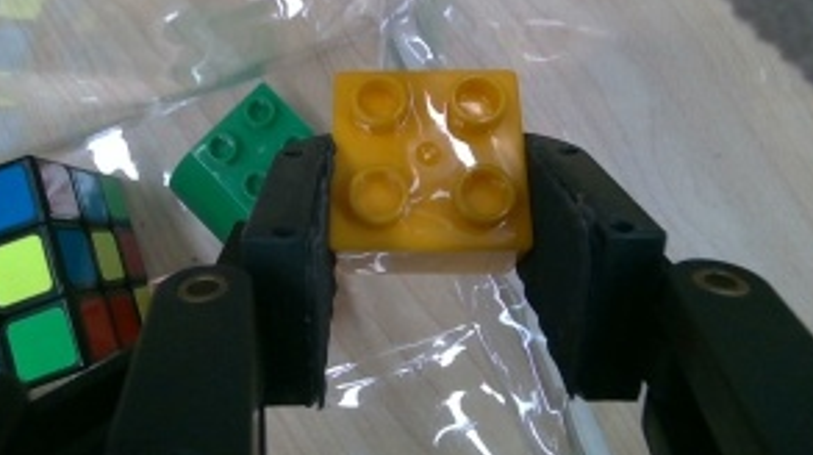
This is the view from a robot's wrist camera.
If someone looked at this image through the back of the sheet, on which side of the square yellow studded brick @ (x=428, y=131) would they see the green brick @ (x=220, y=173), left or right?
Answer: right
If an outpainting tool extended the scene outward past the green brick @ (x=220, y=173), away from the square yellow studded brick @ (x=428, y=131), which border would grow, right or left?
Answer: left
